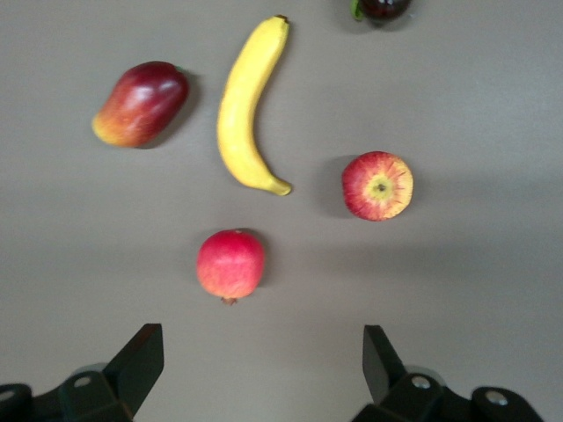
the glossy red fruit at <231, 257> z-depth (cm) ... 37
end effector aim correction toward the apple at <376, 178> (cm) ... 10 right and 8 up
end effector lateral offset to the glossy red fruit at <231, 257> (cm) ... 5 left
